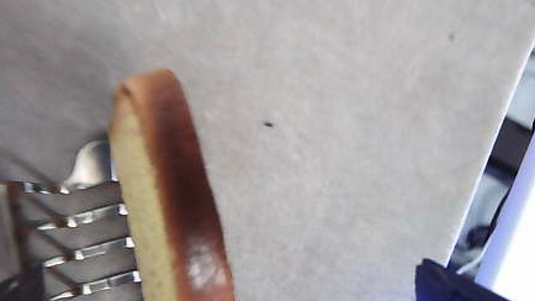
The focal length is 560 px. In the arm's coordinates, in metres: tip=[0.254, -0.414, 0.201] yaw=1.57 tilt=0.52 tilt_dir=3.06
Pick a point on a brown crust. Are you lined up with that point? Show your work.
Brown crust: pixel (201, 270)
Where the gripper would land: (224, 274)
Error right in the image ≈ -0.008 m
Error up in the image ≈ 0.001 m
Image right, in the arm's axes = (cos(yaw), sin(yaw)) = (cos(1.57), sin(1.57)) = (0.001, 1.000)
Image up, in the arm's axes = (-sin(yaw), cos(yaw)) = (-1.000, 0.001)
Move = error right × image right + error up × image up = -0.008 × (0.001, 1.000) + 0.001 × (-1.000, 0.001) = (-0.001, -0.008) m
Goal = tip + move = (0.254, -0.414) + (-0.001, -0.008) = (0.253, -0.422) m
Distance to move = √((-0.001)² + (-0.008)²) = 0.008 m
Lined up (within 0.02 m)? 0.008 < 0.02, so yes
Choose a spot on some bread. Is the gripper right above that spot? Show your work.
Bread: pixel (174, 218)
Where the gripper would land: (224, 274)
Error right in the image ≈ -0.016 m
Error up in the image ≈ 0.017 m
Image right, in the arm's axes = (cos(yaw), sin(yaw)) = (cos(1.57), sin(1.57)) = (0.001, 1.000)
Image up, in the arm's axes = (-sin(yaw), cos(yaw)) = (-1.000, 0.001)
Move = error right × image right + error up × image up = -0.016 × (0.001, 1.000) + 0.017 × (-1.000, 0.001) = (-0.017, -0.016) m
Goal = tip + move = (0.254, -0.414) + (-0.017, -0.016) = (0.237, -0.430) m
Distance to move = √((-0.017)² + (-0.016)²) = 0.023 m
Lined up (within 0.02 m)? 0.023 ≥ 0.02, so no
